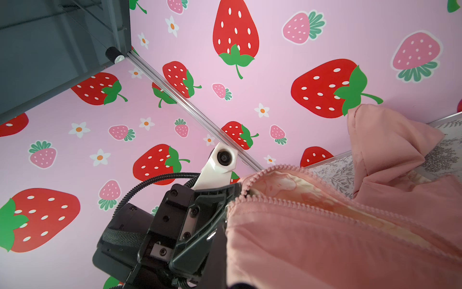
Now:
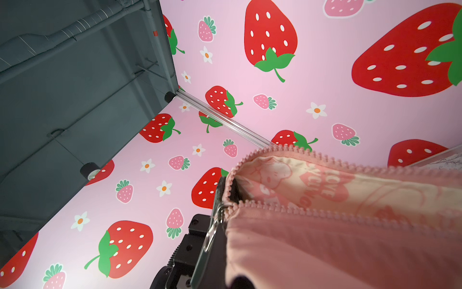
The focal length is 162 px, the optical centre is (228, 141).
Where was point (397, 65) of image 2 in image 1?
[318, 92]
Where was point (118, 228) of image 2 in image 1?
[30, 197]
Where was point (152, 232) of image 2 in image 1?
[80, 202]
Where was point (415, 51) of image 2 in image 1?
[329, 86]
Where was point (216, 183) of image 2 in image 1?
[161, 160]
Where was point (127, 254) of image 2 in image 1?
[41, 226]
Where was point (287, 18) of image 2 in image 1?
[254, 24]
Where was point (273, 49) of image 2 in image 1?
[238, 47]
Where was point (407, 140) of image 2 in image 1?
[314, 146]
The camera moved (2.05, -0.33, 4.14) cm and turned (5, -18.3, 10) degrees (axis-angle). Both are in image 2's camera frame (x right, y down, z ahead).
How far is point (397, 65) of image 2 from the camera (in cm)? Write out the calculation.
Match in image 1: (318, 92)
Lens distortion: small, but non-square pixels can throw off triangulation
Estimated depth ≈ 34.9 cm
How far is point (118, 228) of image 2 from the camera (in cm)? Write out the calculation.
Match in image 1: (30, 197)
Lens distortion: small, but non-square pixels can throw off triangulation
Estimated depth ≈ 61.5 cm
